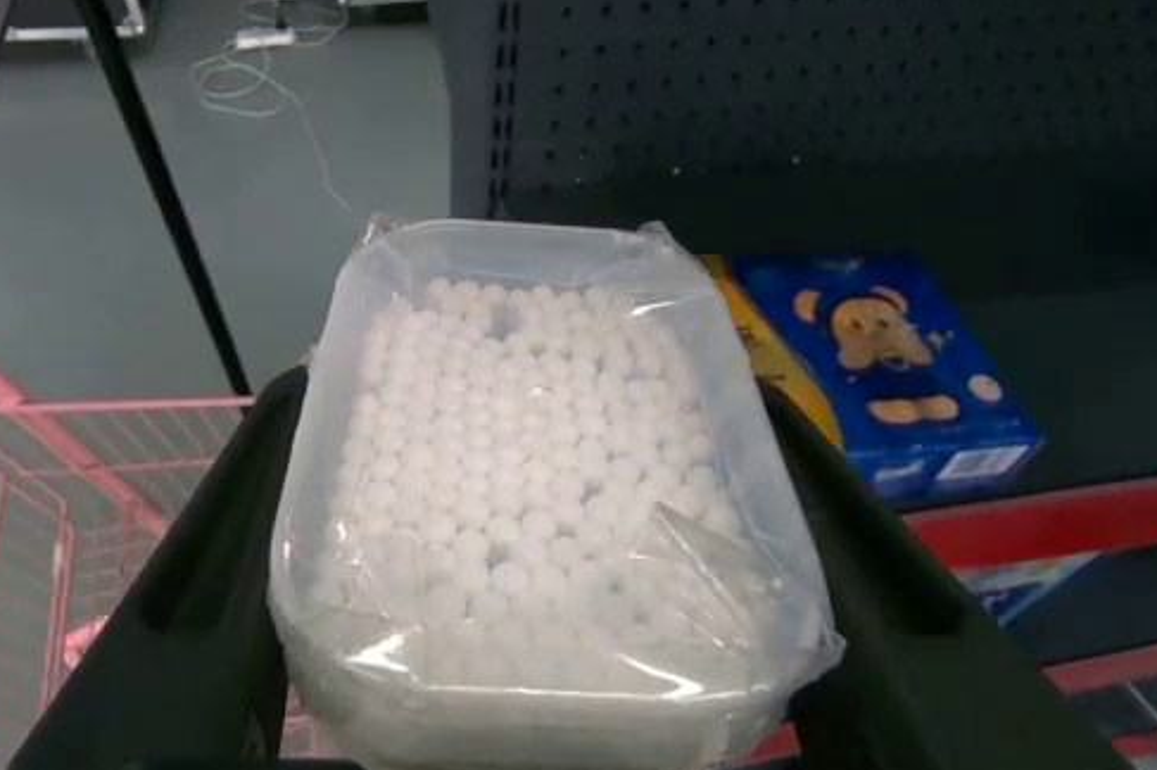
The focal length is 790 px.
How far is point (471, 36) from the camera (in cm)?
48.2
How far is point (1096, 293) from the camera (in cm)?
53.2
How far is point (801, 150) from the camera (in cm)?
58.9
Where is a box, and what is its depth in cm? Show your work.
Location: (896, 388)
Edges: (777, 257), (1004, 483)
Apparent size = √((1004 - 777)² + (483 - 257)²) = 320 px
Physical size ≈ 16.7 cm
Depth = focal length × physical size / apparent size = 790 × 16.7 / 320 = 41.2 cm
